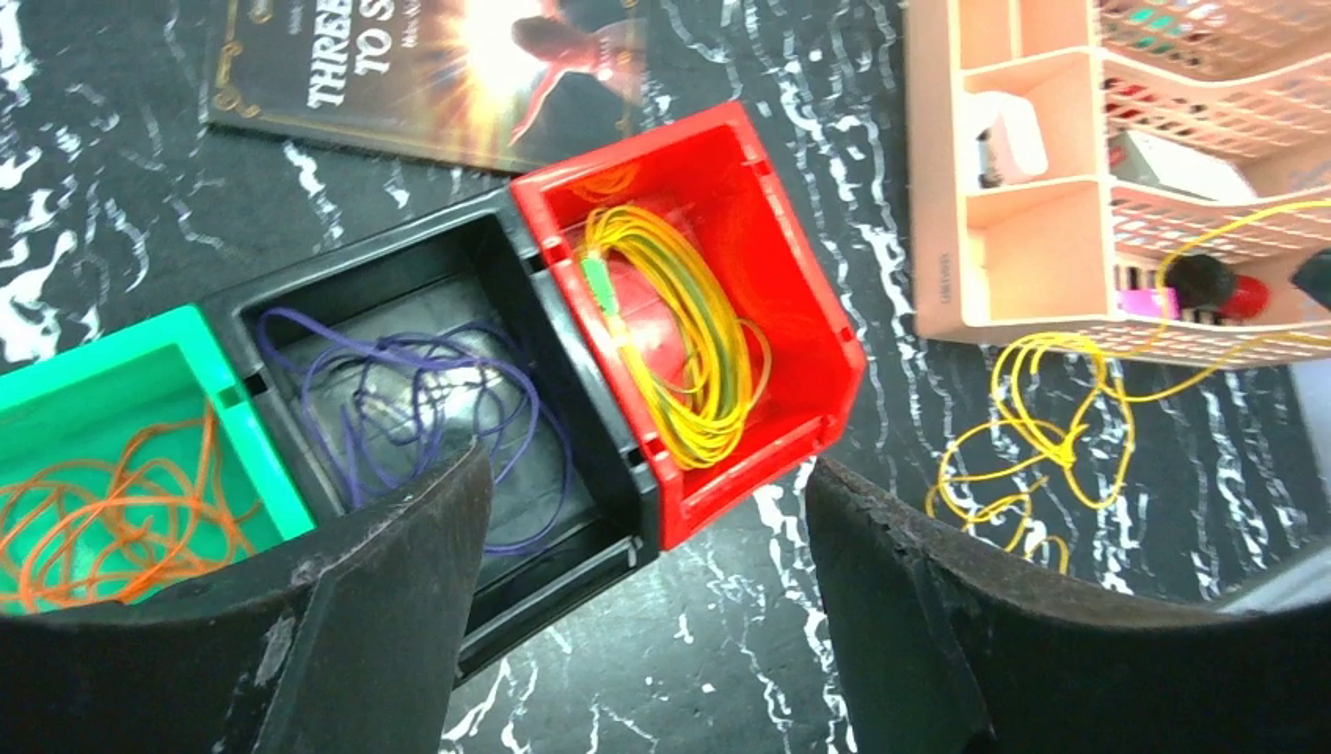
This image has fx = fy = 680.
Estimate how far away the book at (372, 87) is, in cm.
33.1
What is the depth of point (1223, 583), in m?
0.520
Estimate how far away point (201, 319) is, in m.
0.231
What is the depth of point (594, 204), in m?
0.327
